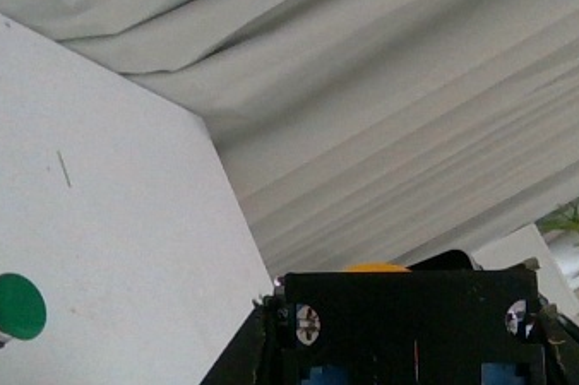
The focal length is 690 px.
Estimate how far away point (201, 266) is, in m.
0.779
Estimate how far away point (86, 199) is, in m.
0.622
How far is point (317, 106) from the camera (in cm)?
102.5
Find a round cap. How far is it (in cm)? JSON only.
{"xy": [16, 305], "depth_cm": 36.4}
